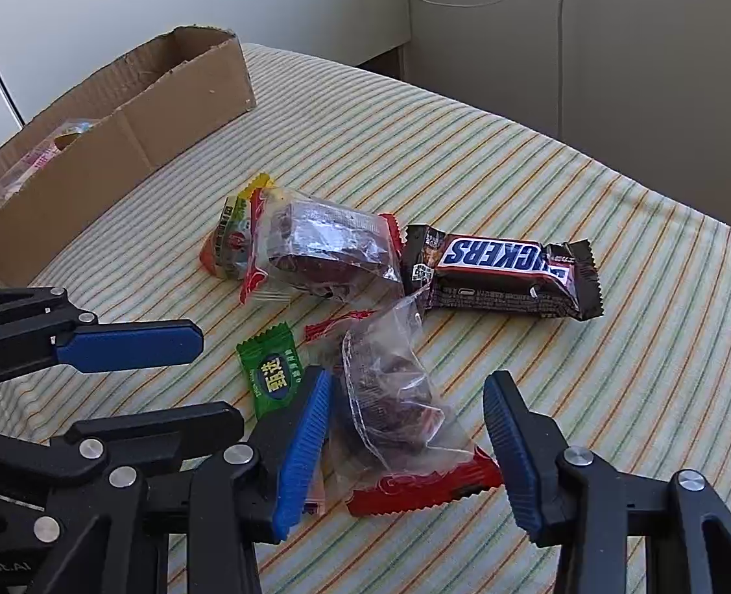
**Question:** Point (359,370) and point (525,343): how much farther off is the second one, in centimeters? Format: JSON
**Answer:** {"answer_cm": 3.3}

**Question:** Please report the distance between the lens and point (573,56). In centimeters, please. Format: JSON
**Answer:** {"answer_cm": 41.8}

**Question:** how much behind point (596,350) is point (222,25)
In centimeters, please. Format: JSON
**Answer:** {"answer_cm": 25.4}

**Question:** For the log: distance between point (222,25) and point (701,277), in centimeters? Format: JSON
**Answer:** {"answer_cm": 53.8}

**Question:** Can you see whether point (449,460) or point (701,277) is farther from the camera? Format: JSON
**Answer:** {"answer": "point (701,277)"}

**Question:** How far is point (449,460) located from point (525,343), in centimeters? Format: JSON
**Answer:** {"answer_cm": 6.7}

